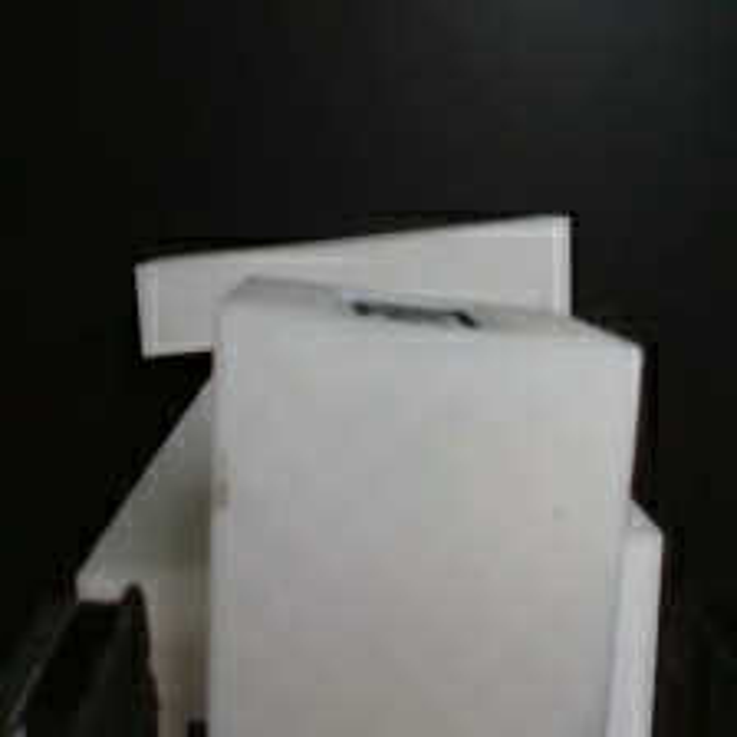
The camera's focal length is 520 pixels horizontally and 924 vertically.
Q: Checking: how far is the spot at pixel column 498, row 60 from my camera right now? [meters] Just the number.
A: 0.228
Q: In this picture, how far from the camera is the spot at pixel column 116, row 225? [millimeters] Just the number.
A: 226
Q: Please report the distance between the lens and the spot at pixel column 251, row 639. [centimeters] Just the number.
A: 7.0
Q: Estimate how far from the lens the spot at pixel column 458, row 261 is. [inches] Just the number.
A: 8.4
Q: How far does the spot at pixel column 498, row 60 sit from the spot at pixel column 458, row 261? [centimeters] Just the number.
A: 5.7
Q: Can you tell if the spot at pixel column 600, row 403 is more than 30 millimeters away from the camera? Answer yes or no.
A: Yes
